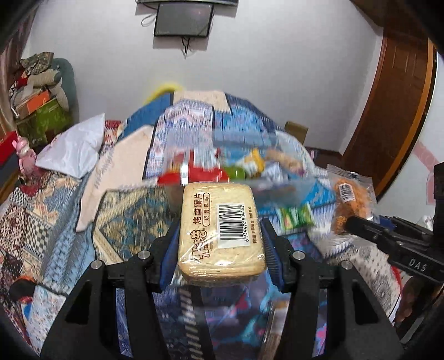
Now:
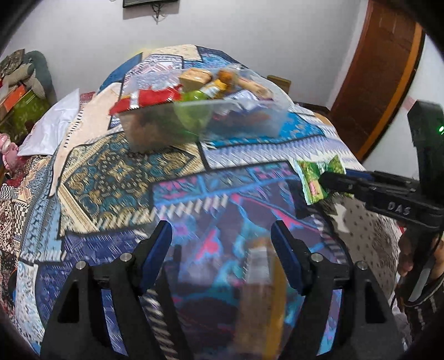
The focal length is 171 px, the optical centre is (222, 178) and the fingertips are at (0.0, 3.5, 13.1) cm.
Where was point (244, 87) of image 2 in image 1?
[277, 160]
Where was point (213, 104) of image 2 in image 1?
[252, 184]
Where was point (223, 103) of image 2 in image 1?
[260, 183]
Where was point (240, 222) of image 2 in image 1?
[266, 286]
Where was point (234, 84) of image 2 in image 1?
[268, 158]
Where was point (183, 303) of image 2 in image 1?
[219, 344]
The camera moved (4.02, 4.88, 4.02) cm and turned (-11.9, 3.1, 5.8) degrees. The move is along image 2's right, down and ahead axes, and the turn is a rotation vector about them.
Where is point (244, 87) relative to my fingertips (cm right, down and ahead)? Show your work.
Match in image 1: (277, 160)
Lens distortion: too large to triangulate
Depth: about 26.1 cm
Right of the camera: about 3.8 cm
Down from the camera: about -15.7 cm
From the fingertips = (right, down, depth) - fingertips = (3.8, -15.7, 26.1) - (0.0, 3.5, 13.1) = (3.8, -19.2, 13.0) cm
Is that point where the fingertips would close? no
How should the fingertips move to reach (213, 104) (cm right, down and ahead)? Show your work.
Match in image 1: (252, 184)
Lens distortion: too large to triangulate
Depth: about 20.3 cm
Right of the camera: about -1.2 cm
Down from the camera: about -9.5 cm
From the fingertips = (right, down, depth) - fingertips = (-1.2, -9.5, 20.3) - (0.0, 3.5, 13.1) = (-1.2, -13.0, 7.2) cm
Is that point where the fingertips would close? no
